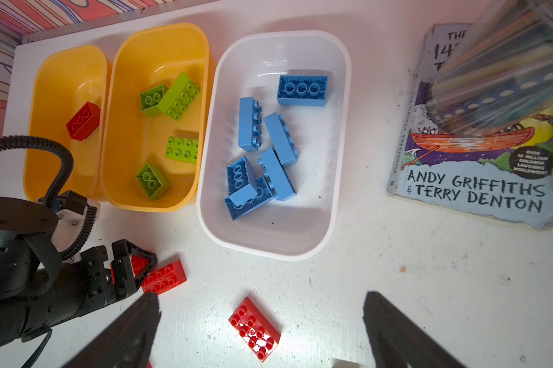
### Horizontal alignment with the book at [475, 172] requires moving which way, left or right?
Right

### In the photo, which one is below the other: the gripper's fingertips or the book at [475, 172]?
The gripper's fingertips

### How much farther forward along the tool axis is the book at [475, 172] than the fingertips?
146 mm

